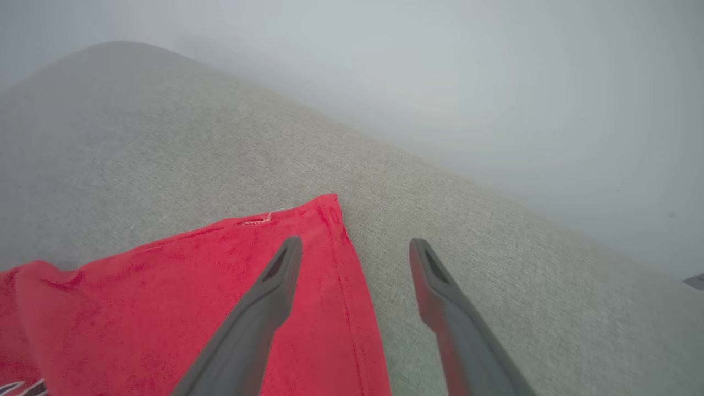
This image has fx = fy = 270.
Quick one: depth of the pale wall at column 495, row 82? Answer in millimetres. Answer: 307 mm
Please tell me the depth of the spot at column 630, row 193 as seen from the camera. Answer in millimetres. Answer: 319 mm
I want to know how far the spot at column 498, row 251 is from the camera. Answer in millimetres. Answer: 220 mm
Need the closer of the spot at column 229, row 105 and the spot at column 454, row 116 to the camera. Answer: the spot at column 229, row 105
